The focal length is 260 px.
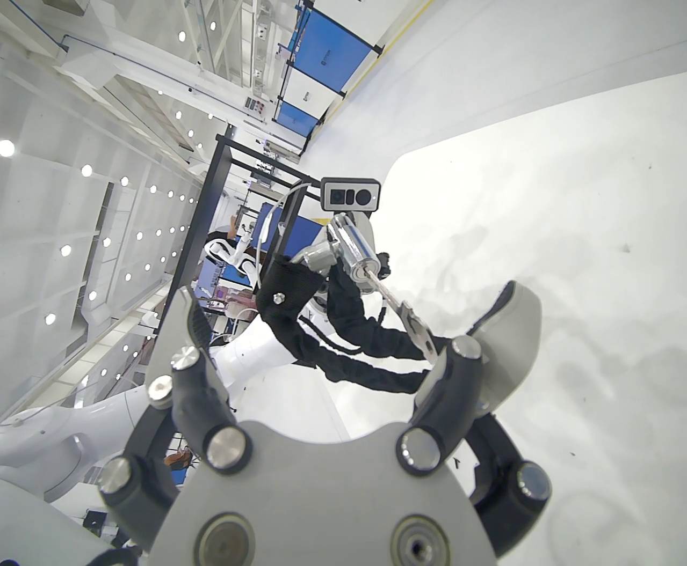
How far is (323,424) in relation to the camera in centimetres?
195.3

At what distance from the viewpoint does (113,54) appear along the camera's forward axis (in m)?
2.636

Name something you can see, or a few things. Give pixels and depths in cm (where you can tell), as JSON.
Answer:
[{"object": "key", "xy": [403, 314]}, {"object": "silver lock cylinder", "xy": [353, 251], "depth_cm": 15.0}]

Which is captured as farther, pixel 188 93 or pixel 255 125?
pixel 255 125

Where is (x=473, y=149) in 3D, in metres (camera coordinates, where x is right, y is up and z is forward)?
(0.220, 0.229, 0.421)

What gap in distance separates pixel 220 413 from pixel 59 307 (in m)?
6.247

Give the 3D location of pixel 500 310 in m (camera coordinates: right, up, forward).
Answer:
(0.049, -0.009, 0.080)

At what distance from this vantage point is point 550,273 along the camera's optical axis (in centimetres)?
27.1

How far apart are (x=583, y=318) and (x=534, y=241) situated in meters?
0.104

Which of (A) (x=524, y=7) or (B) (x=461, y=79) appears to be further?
(B) (x=461, y=79)

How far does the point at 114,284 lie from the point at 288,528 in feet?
23.466

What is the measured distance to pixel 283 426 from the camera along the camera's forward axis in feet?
8.357

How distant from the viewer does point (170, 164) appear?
17.527ft

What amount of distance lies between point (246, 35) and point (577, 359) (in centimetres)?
704.9

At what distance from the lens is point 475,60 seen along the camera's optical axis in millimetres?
1530

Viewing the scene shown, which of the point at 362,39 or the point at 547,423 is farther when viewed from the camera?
the point at 362,39

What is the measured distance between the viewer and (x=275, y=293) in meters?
0.165

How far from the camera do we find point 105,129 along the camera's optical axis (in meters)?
3.614
